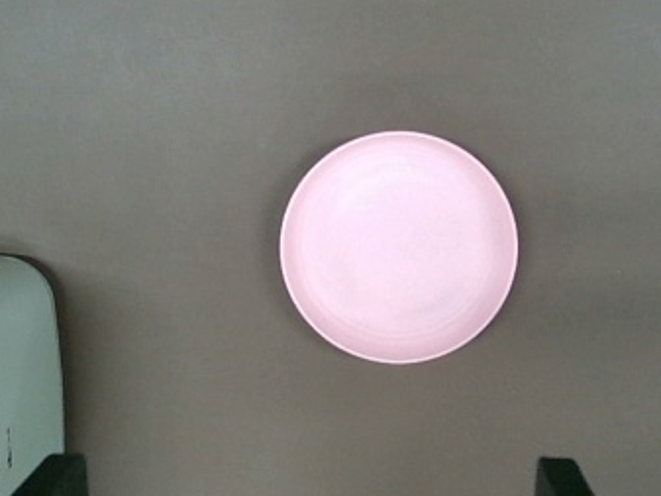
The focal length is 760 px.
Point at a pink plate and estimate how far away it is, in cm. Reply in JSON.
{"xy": [399, 246], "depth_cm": 66.4}
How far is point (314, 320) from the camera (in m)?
0.661
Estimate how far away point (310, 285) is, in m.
0.665
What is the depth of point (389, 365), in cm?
68.7
